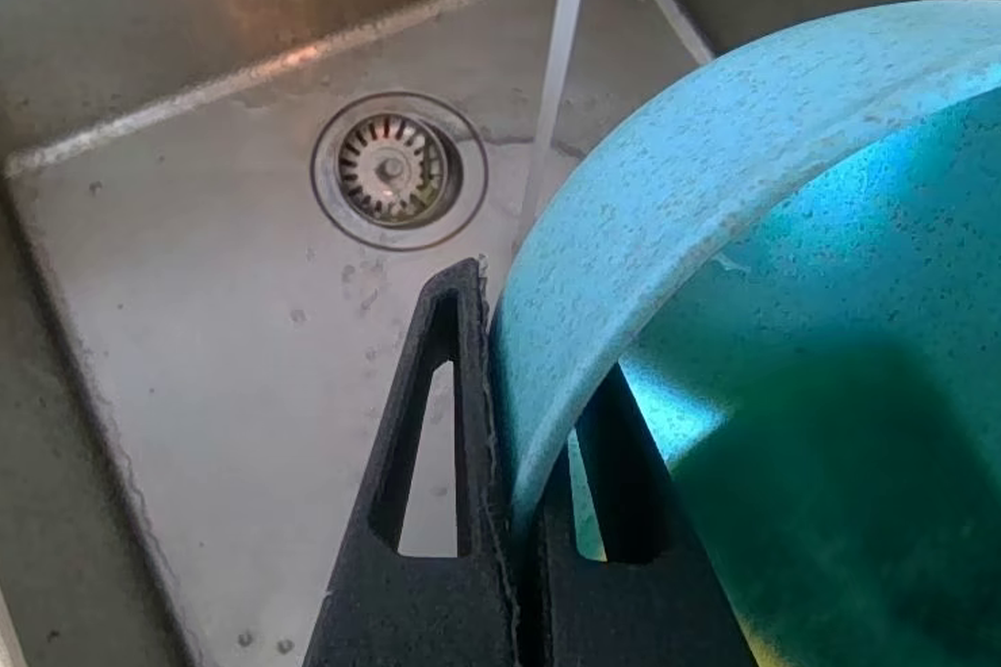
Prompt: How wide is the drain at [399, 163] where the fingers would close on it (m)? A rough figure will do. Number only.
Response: 0.12

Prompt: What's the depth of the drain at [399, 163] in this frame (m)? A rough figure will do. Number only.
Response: 0.61

